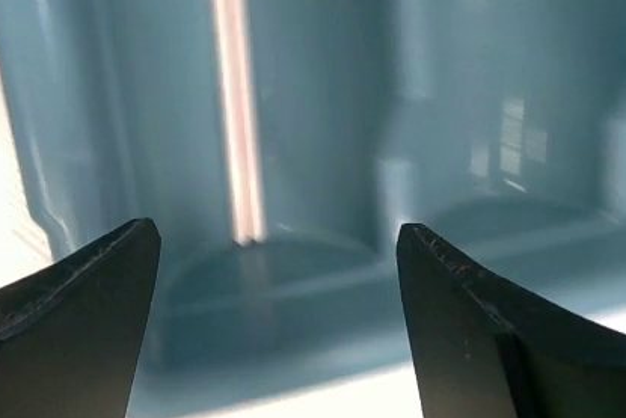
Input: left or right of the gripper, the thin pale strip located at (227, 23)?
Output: Left, that's it.
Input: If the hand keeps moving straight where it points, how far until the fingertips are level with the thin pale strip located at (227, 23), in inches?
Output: Roughly 5.4 in.
